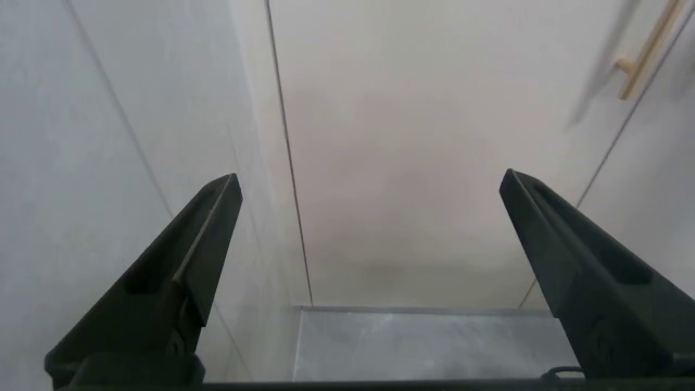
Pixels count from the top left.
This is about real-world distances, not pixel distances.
[request] What's the straight distance from the spot at (418, 363) over to the spot at (506, 366)?
[reply] I get 18.6 cm.
[request] Not the pixel distance, the real one: how far is the spot at (463, 339) from the spot at (323, 344)?
[reply] About 30.2 cm.
[request] Work out how far the spot at (323, 344) is from the camera's viewpoint.
[reply] It's about 75.1 cm away.
